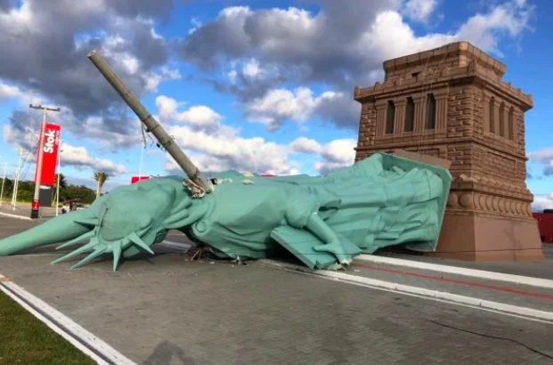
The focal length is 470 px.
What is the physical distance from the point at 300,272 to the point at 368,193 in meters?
3.23

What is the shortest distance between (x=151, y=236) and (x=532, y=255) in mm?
14480

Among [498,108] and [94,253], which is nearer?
[94,253]

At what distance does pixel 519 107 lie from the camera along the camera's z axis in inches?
757

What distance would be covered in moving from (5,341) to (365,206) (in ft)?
29.6

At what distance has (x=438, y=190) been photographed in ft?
46.5

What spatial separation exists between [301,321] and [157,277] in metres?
3.96

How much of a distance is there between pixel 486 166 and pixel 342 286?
1011 centimetres

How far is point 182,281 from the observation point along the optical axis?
8.78 metres

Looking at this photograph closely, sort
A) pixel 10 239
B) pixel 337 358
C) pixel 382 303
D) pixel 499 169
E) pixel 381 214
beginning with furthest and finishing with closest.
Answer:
pixel 499 169 > pixel 381 214 > pixel 10 239 > pixel 382 303 > pixel 337 358

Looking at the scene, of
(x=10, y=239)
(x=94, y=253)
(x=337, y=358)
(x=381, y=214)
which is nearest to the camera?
(x=337, y=358)

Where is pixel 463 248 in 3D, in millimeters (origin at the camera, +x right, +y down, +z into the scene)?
(5925, 2102, 14820)

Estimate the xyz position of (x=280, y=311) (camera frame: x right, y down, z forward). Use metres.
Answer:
(0.06, 1.86, 6.75)

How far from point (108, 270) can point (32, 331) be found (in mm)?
4373

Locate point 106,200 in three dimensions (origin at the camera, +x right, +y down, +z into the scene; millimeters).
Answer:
(-3457, 371, 9508)

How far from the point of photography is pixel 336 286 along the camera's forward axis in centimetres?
884

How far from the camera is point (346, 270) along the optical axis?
10305mm

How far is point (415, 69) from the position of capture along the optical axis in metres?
18.7

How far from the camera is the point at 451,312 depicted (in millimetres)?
6973

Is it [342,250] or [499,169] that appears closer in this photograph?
[342,250]

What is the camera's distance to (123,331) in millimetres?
5484

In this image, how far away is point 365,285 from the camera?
903 centimetres

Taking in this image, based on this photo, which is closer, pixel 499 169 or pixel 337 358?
pixel 337 358
